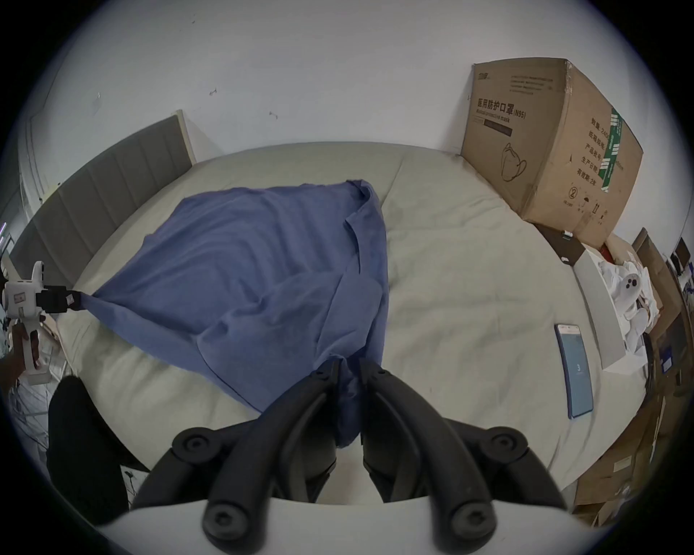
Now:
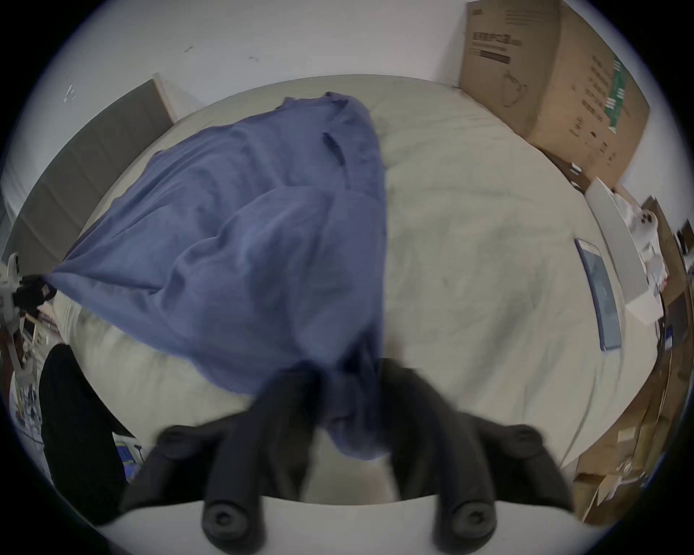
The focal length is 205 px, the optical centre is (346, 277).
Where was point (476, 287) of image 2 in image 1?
[455, 371]
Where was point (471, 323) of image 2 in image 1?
[449, 397]
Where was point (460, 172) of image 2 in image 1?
[455, 271]
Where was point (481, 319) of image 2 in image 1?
[456, 394]
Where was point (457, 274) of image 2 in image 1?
[442, 362]
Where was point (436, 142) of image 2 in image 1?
[438, 238]
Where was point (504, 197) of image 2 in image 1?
[489, 291]
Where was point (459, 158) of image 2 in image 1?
[455, 255]
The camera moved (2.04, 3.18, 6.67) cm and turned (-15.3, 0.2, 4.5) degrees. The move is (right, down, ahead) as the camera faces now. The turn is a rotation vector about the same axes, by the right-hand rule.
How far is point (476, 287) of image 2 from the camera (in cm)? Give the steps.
Match in image 1: (455, 371)
Lens distortion: too large to triangulate
Estimated depth ≈ 14.2 cm
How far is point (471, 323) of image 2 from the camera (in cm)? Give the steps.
Match in image 1: (449, 397)
Lens distortion: too large to triangulate
Estimated depth ≈ 13.0 cm
